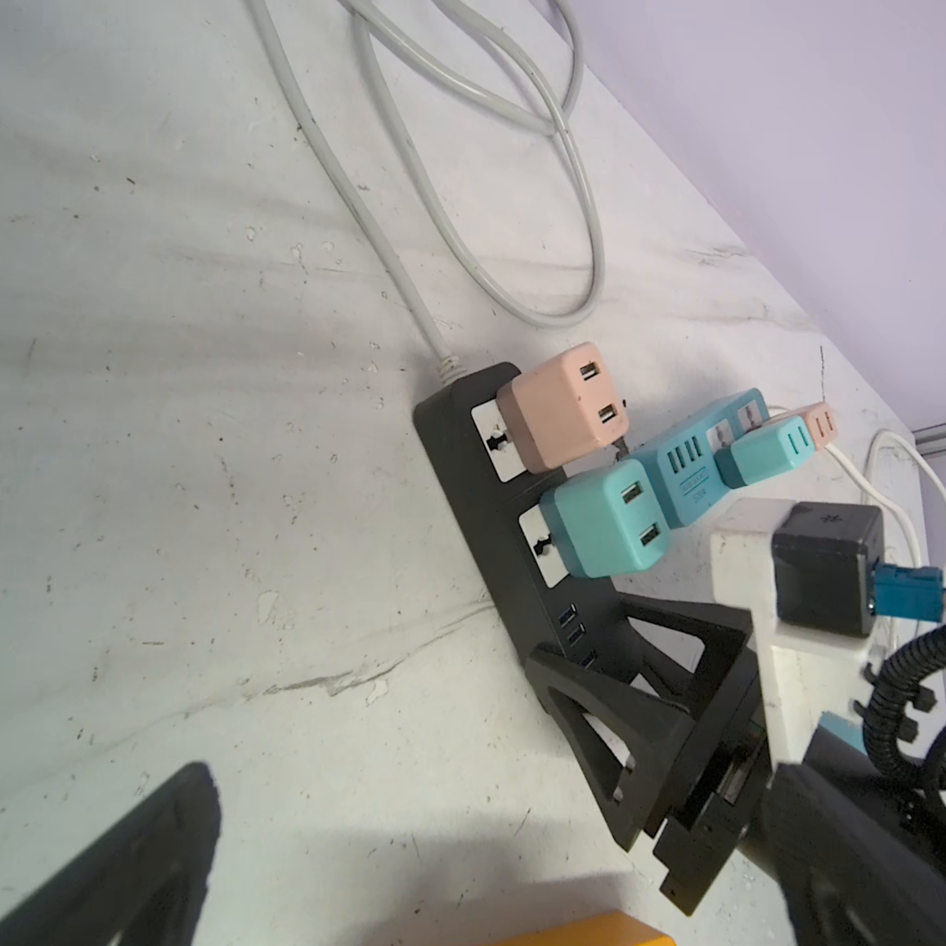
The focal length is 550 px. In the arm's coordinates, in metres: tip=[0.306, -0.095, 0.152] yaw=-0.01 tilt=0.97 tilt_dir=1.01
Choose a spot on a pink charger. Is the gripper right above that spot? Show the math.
Pink charger: pixel (566, 407)
Where the gripper would land: (261, 738)
Gap right in the image ≈ 0.084 m
Gap up in the image ≈ 0.116 m
Image right, in the arm's axes = (cos(yaw), sin(yaw)) = (cos(-0.01), sin(-0.01)) = (1.000, -0.010)
Image up, in the arm's axes = (-sin(yaw), cos(yaw)) = (0.010, 1.000)
Move = gap right × image right + gap up × image up = 0.084 × (1.000, -0.010) + 0.116 × (0.010, 1.000) = (0.085, 0.115) m
Goal = tip + move = (0.306, -0.095) + (0.085, 0.115) = (0.391, 0.020) m
Distance to move = √(0.085² + 0.115²) = 0.143 m
Lined up (within 0.02 m)? 0.143 ≥ 0.02, so no
